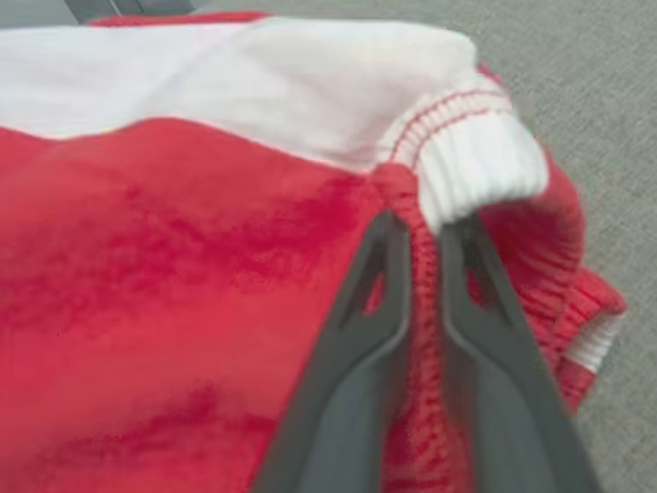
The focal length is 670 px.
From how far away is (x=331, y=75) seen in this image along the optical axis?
0.120m

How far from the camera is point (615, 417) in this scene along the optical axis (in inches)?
6.84

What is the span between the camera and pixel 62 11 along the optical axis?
1.936 ft

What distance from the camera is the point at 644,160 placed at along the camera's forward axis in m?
0.216

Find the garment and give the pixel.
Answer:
(11, 337)

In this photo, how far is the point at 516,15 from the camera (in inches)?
10.83

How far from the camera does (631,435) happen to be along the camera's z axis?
17.1 centimetres

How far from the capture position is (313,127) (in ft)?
0.397
